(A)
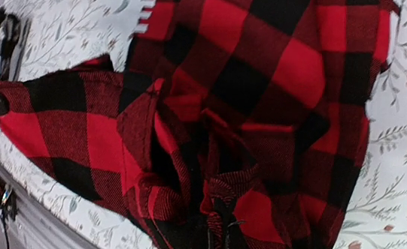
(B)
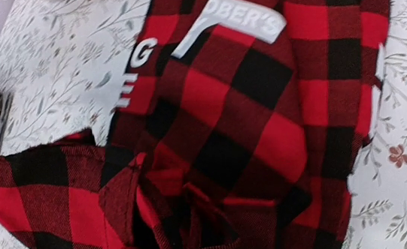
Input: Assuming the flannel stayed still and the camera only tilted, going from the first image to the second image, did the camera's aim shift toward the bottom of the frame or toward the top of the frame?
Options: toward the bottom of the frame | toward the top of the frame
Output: toward the top of the frame
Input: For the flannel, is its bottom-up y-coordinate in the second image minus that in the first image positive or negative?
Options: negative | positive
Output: negative
